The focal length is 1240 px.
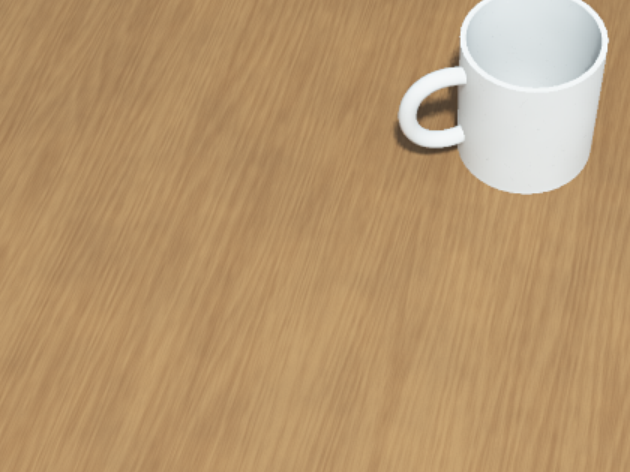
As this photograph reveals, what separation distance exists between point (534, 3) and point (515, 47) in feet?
0.12

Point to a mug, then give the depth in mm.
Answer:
[513,119], 652 mm

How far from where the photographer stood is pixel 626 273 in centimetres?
66.5

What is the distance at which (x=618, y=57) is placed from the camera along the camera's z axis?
75.7 cm

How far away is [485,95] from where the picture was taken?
650 mm

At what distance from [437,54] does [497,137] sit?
119 millimetres

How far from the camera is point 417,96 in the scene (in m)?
0.66

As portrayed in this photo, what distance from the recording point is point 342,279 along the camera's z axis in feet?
2.22

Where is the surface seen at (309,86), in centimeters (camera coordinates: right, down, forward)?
(-0.3, -9.2, 76.2)

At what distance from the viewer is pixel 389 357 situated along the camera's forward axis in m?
0.65

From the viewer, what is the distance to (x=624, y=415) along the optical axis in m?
0.62

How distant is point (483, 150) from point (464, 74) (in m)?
0.05

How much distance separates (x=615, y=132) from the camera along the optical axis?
723 mm

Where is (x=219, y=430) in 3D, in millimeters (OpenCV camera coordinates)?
(-48, 99, 628)

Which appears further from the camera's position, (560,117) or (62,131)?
(62,131)

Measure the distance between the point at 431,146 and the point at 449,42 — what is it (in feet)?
0.35
